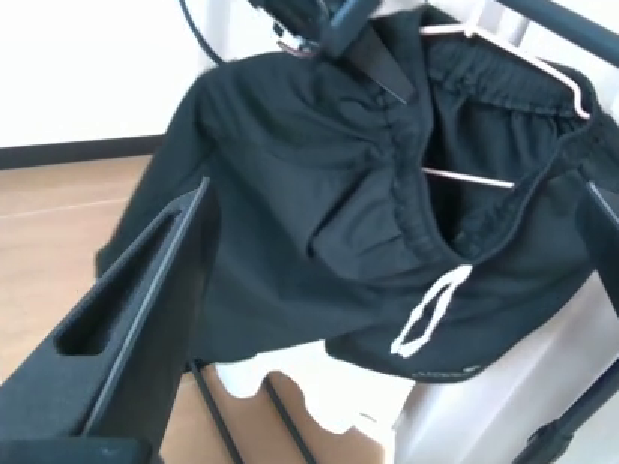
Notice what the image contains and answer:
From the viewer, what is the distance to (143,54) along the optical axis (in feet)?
5.589

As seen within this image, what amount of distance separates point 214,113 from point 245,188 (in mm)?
69

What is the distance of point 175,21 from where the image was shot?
1.650 metres

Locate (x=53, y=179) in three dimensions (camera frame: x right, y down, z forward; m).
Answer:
(-0.914, -0.191, 1.844)

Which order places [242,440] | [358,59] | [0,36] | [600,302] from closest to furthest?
[358,59]
[600,302]
[242,440]
[0,36]

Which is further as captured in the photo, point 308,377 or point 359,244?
point 308,377

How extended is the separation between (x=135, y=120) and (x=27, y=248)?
0.581 m

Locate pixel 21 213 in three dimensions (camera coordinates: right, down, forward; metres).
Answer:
(-0.932, -0.060, 1.684)

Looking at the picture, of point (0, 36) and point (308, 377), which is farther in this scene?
point (0, 36)

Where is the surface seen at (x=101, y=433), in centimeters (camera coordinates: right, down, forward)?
(-3.4, 3.3, 8.4)

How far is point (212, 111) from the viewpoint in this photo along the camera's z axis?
0.413 m

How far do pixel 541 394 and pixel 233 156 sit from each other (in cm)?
74.2

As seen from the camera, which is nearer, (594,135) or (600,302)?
(594,135)

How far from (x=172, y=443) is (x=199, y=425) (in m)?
0.082

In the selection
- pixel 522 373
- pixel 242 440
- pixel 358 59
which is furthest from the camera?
pixel 242 440

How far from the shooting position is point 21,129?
1763 mm

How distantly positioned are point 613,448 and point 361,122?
2.455ft

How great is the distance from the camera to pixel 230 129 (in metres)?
0.414

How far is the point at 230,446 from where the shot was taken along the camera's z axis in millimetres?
1253

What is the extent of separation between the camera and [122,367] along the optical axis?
92 mm

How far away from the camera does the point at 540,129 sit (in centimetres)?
41.9

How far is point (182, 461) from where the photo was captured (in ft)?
3.983

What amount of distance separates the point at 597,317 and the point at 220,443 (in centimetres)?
95.3
